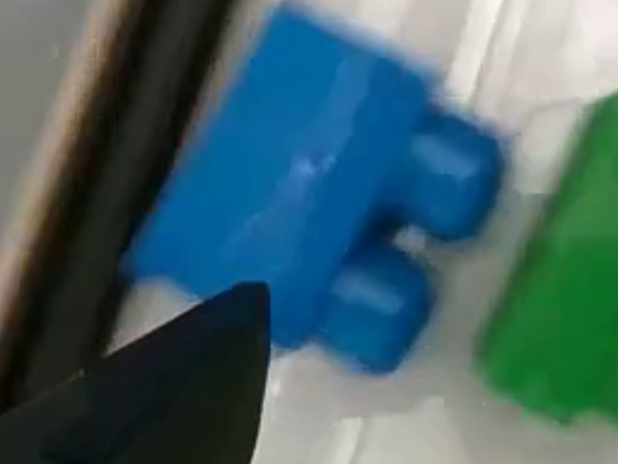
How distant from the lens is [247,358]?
0.098 meters

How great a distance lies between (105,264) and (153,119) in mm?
35

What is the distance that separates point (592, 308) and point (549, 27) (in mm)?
70

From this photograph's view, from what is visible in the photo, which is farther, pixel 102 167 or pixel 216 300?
pixel 102 167

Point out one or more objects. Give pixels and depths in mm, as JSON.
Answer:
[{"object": "small blue plastic brick", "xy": [307, 213], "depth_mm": 153}]

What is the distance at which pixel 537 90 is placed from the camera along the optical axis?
175 millimetres

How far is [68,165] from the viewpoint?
18.5 cm

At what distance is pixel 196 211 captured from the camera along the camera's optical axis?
0.520ft

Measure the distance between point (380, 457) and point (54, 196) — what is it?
97 millimetres

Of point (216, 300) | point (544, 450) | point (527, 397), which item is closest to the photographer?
point (216, 300)

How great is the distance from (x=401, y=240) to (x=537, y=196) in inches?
1.28

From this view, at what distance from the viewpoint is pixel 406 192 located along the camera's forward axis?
0.153m

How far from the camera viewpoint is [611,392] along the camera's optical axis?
0.146 metres

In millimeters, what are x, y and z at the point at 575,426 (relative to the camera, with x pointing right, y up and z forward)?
(60, -43, 173)

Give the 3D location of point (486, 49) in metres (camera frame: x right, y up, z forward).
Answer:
(0.042, 0.043, 0.178)

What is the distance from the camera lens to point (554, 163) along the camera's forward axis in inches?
6.86

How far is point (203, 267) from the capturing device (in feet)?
0.519

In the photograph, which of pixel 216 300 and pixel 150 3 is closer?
pixel 216 300
